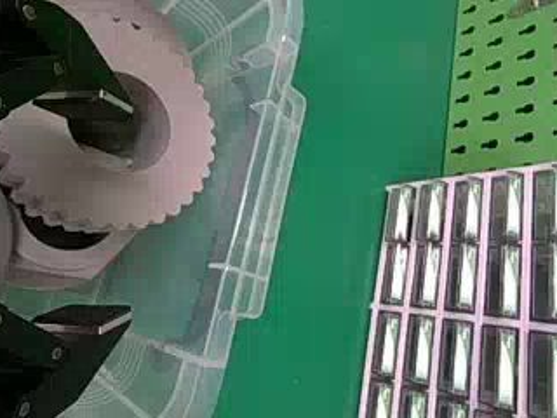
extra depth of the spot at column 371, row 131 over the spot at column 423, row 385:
12.1 centimetres
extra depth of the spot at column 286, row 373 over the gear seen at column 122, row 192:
18.8 centimetres
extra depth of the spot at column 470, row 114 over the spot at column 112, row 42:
43.2 centimetres
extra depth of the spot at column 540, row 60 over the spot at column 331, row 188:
11.6 centimetres
